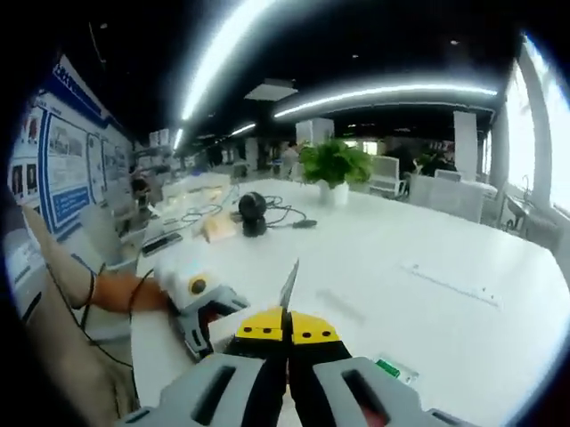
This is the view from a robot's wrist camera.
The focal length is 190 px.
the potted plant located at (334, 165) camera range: 0.77 meters
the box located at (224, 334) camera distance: 0.17 meters
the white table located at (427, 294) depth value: 0.29 meters
